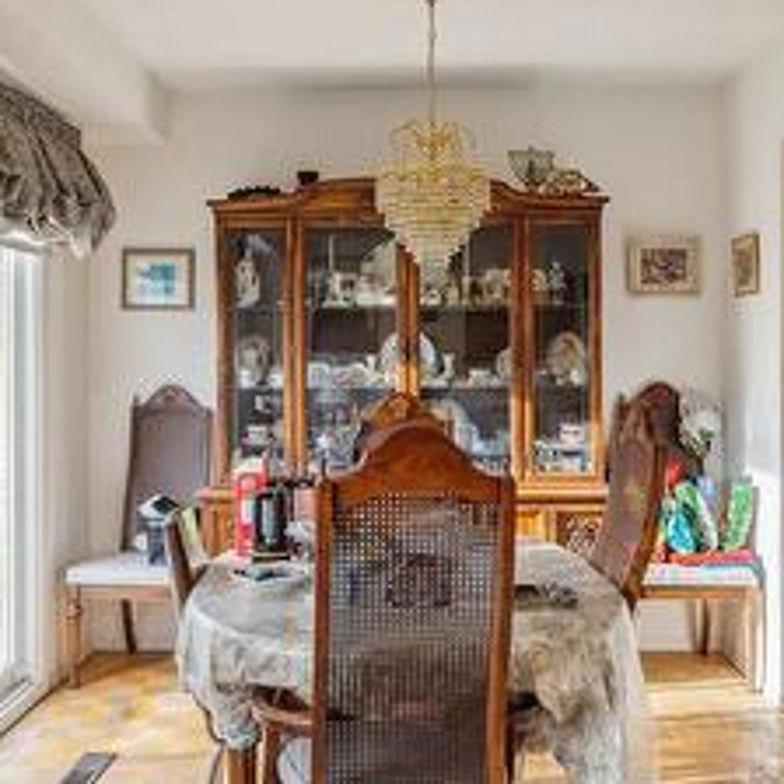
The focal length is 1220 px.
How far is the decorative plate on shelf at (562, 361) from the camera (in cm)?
511.7
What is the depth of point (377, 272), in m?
5.10
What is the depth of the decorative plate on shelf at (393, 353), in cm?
512.1
